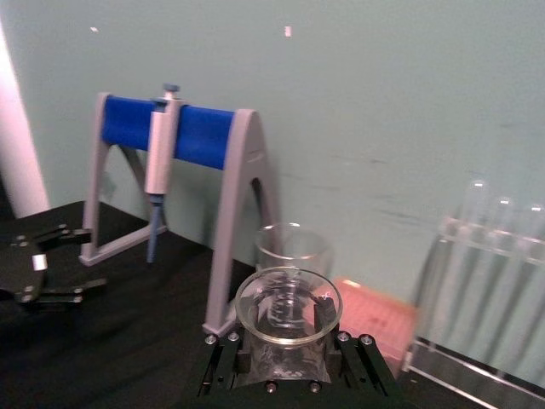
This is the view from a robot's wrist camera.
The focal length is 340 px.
Operator: Figure out whether pixel (163, 318) or pixel (198, 380) is nearer the camera.
Robot: In the depth comparison of pixel (198, 380) and pixel (163, 318), the closer one is pixel (198, 380).
Operator: Need depth of pixel (197, 182) from the camera.
Robot: Pixel (197, 182) has a depth from the camera of 59.7 cm.
Operator: pixel (166, 17) or pixel (452, 202) nearer to camera
Robot: Of pixel (166, 17) and pixel (452, 202), the lower depth value goes to pixel (452, 202).
Operator: How much is the distance from pixel (197, 182) to pixel (52, 363)?
Robot: A string stretched from pixel (197, 182) to pixel (52, 363) would measure 33.2 cm.
